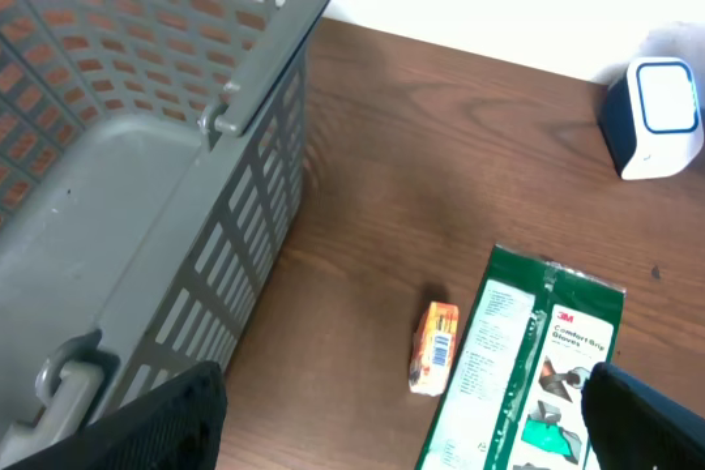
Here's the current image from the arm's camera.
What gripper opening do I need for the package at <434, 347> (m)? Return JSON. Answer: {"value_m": 0.034}
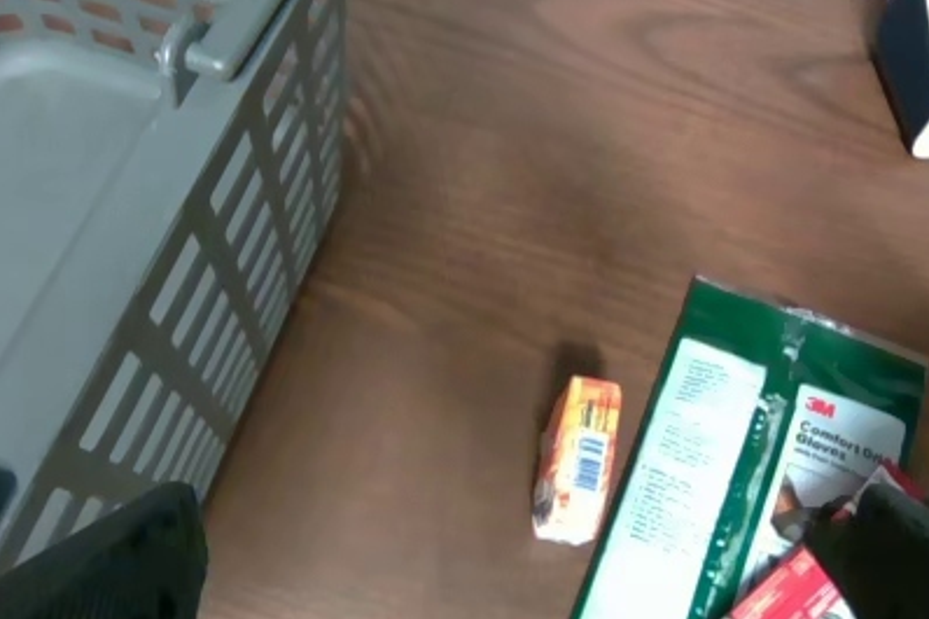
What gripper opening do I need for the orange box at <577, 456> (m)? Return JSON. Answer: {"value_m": 0.034}
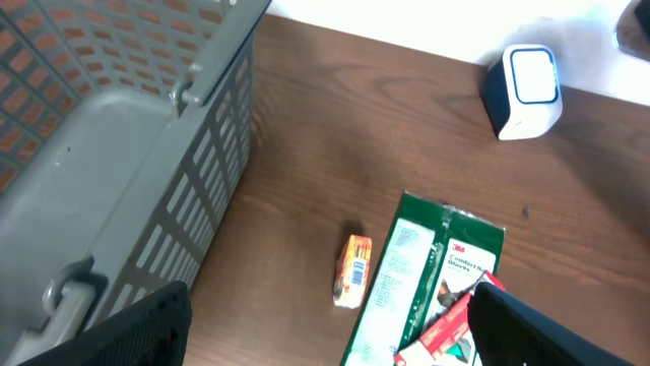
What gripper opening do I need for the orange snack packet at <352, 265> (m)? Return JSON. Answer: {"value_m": 0.034}
